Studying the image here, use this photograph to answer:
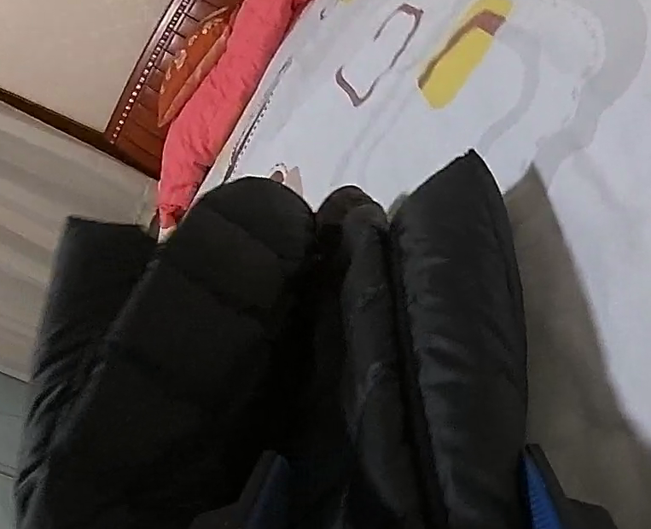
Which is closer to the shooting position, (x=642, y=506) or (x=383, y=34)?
(x=642, y=506)

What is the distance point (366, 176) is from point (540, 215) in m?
0.20

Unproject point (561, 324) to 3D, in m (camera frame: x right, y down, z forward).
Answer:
(0.085, 0.021, 0.174)

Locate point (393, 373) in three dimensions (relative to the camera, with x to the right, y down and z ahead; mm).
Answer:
(18, 30, 140)

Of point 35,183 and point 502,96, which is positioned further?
point 35,183

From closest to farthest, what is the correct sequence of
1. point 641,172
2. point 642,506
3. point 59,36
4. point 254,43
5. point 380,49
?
point 642,506 < point 641,172 < point 380,49 < point 254,43 < point 59,36

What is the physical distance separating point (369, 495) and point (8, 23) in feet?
7.12

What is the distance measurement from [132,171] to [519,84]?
1819 millimetres

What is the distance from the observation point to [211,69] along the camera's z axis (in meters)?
1.38

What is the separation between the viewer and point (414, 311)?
5.90 inches

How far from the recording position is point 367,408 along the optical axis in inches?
5.25

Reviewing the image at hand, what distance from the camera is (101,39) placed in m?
1.69

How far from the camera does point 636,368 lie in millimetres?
140

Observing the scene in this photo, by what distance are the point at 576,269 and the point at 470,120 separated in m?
0.14

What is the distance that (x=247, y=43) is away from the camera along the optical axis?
1253 millimetres

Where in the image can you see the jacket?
(191, 356)

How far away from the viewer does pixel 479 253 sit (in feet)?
0.52

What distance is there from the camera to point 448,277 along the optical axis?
0.500ft
